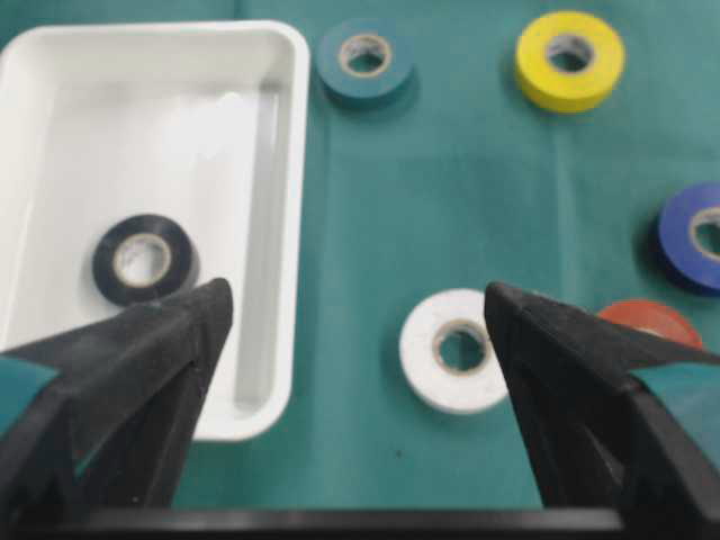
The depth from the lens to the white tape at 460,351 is 46 cm.
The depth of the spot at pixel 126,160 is 52 cm.
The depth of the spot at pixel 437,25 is 55 cm.
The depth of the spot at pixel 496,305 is 16 cm.
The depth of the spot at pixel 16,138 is 51 cm.
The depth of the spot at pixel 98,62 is 54 cm.
